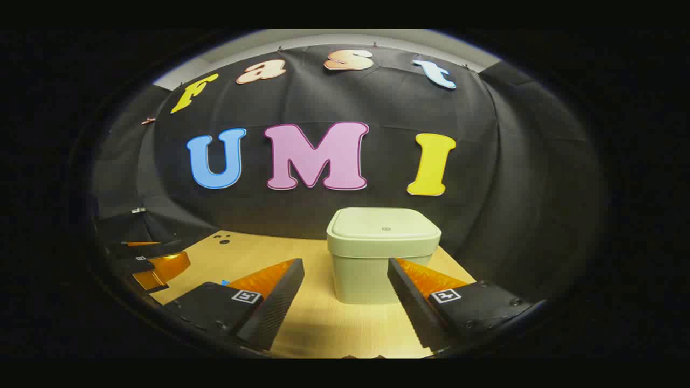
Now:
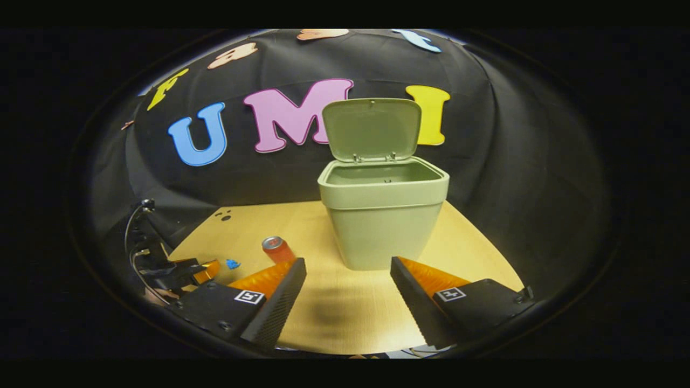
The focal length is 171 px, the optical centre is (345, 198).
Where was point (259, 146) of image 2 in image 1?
[271, 182]
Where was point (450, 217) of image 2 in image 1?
[442, 263]
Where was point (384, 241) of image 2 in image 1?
[377, 284]
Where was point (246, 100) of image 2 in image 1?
[266, 132]
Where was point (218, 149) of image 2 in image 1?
[231, 176]
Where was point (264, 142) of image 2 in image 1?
[277, 179]
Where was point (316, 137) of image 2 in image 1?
[326, 181]
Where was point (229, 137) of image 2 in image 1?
[244, 166]
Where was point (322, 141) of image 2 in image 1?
[331, 186]
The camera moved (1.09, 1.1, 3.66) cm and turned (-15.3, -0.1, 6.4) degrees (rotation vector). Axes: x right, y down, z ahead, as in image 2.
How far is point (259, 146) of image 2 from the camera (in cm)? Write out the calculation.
In image 1: (271, 182)
Lens distortion: too large to triangulate
Depth ≈ 54.9 cm
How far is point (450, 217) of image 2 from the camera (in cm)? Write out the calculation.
In image 1: (442, 263)
Lens distortion: too large to triangulate
Depth ≈ 56.0 cm
